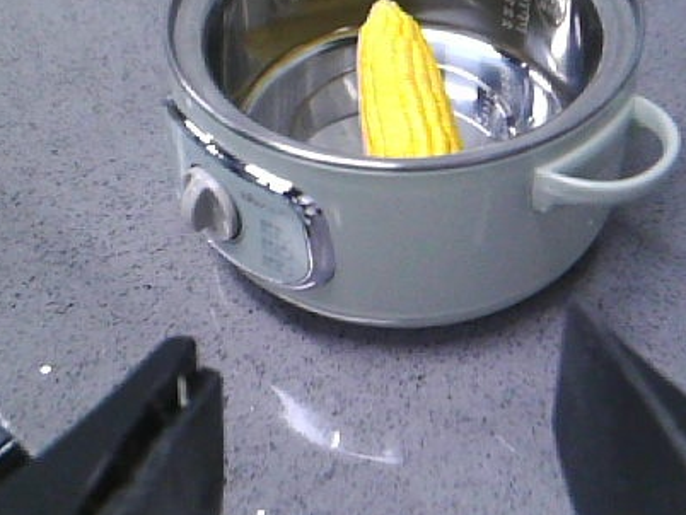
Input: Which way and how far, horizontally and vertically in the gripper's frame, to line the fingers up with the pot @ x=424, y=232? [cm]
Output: 2.0 cm to the right; 8.6 cm down
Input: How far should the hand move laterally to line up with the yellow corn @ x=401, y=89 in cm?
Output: 1.3 cm to the right
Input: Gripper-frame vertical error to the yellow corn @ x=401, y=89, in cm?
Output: 4.8 cm down
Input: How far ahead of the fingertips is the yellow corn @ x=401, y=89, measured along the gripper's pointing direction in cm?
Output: around 32.6 cm
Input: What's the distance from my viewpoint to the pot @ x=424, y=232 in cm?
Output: around 36.3 cm
